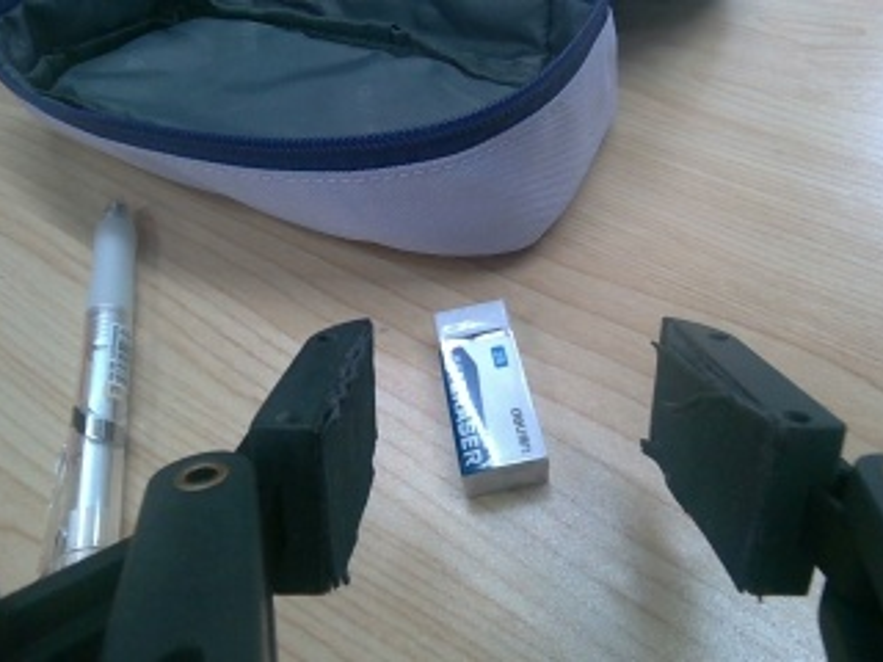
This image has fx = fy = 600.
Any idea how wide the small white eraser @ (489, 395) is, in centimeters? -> 1.7 cm
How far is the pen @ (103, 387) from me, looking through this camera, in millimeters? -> 144 mm
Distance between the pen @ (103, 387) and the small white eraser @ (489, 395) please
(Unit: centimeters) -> 9.4 cm
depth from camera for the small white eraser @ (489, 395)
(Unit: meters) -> 0.128 m
